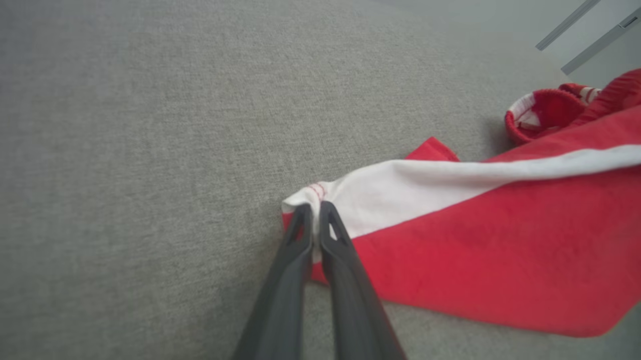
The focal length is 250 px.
How far apart, point to point, are point <270, 122> and the garment seen at <475, 250>? Tell me briefly.
It comes to 13.7 centimeters.

What is the distance between the camera and the garment seen at <475, 250>? Tell me briefly.
The garment seen at <475, 250> sits about 13.4 centimeters away.

Hey, which is nearer the camera, point <366, 70> or point <336, 278>? Tell me briefly.
Point <336, 278>, by the look of it.

